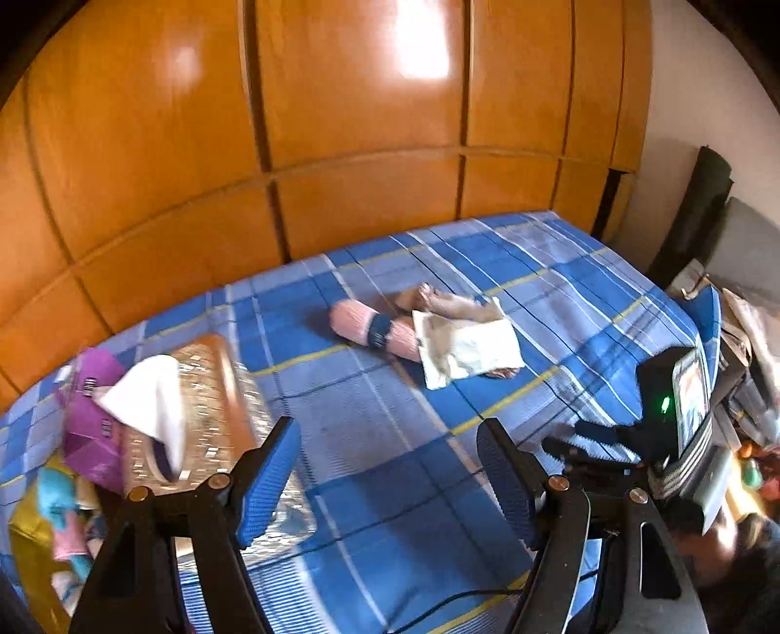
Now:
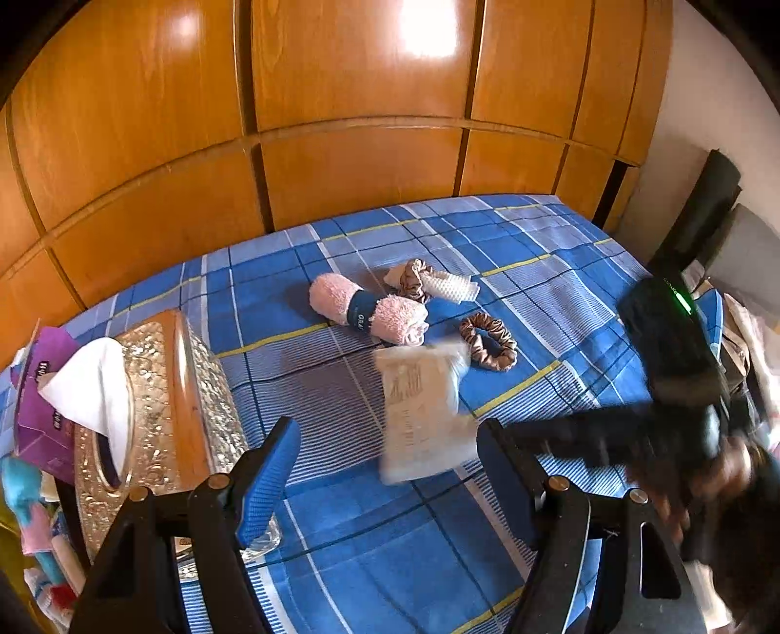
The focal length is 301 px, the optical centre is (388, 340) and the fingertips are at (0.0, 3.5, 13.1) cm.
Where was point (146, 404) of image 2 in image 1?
[199, 410]
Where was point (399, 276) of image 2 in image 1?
[409, 299]
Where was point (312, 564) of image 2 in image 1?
[343, 550]
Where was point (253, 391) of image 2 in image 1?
[285, 404]
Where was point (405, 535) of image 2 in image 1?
[425, 522]
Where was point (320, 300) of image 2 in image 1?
[340, 323]
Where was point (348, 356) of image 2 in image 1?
[368, 372]
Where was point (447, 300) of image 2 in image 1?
[453, 318]
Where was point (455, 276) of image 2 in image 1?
[460, 297]
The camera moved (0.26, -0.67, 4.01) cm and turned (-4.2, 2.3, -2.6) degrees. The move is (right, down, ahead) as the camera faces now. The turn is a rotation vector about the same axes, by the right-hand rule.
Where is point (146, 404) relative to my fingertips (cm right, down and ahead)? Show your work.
Match in image 1: (199, 410)
Lens distortion: too large to triangulate
Depth ≈ 12.5 cm
Right of the camera ≈ -13.6 cm
Down from the camera ≈ 3.6 cm
From the fingertips = (right, down, depth) - fingertips = (-13.6, 3.6, 12.5) - (0.0, 3.5, 13.1) = (-13.6, 0.1, -0.6) cm
Is that point where the fingertips would close? no
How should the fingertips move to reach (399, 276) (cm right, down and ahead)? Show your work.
Match in image 1: (409, 299)
Lens distortion: small
With the camera's turn undone = (409, 299) rotated by (4.2, -2.3, 2.6) degrees = (399, 277)
Shift in y = 277 - 276 = 1 px, too small to triangulate
Depth ≈ 33.5 cm
Right of the camera ≈ 1.3 cm
Down from the camera ≈ -7.3 cm
From the fingertips = (right, down, depth) - fingertips = (1.3, -7.3, 33.5) - (0.0, 3.5, 13.1) = (1.3, -10.8, 20.4) cm
Is that point where the fingertips would close? no
